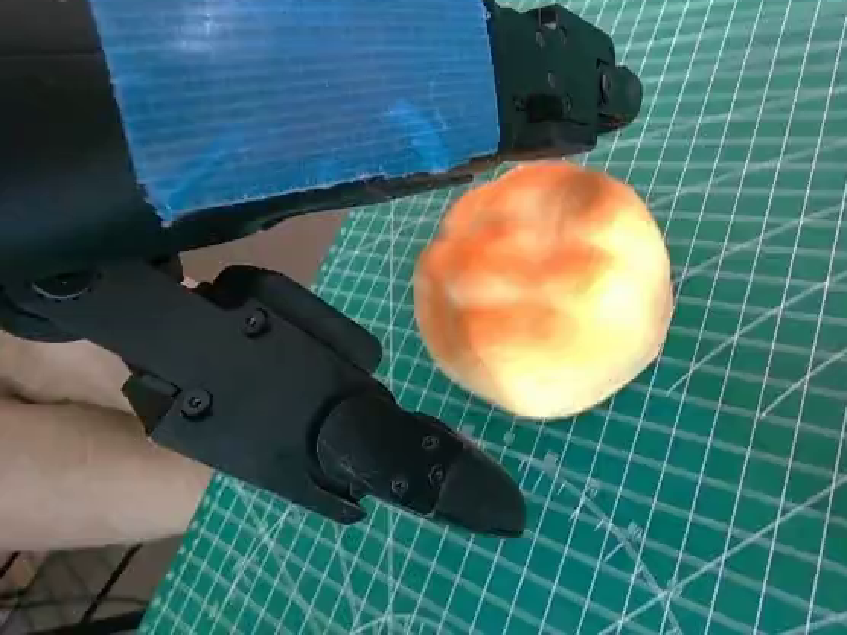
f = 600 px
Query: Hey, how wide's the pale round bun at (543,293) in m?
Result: I'd put it at 0.071m.
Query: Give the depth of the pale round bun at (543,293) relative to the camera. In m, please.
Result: It's 0.149m away.
